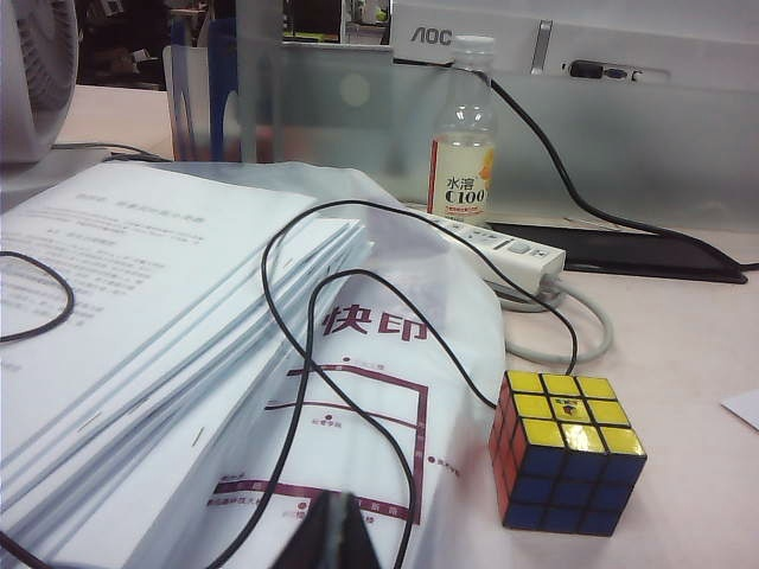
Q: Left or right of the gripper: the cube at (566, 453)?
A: Right
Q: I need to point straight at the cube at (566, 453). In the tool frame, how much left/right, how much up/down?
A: Right 8.9 cm and down 10.9 cm
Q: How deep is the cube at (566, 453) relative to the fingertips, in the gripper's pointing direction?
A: 11.7 cm
